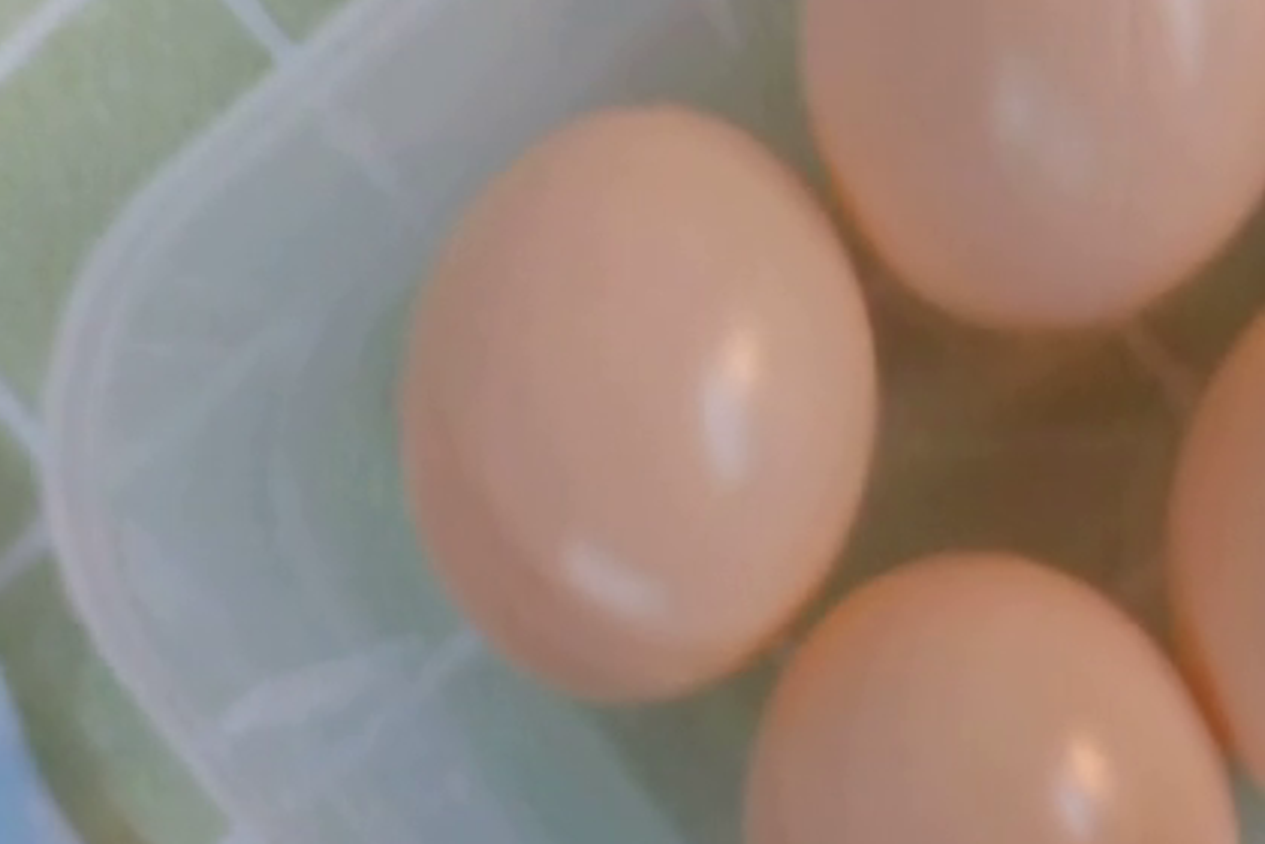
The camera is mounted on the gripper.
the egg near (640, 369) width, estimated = 47 mm
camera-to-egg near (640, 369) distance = 154 mm
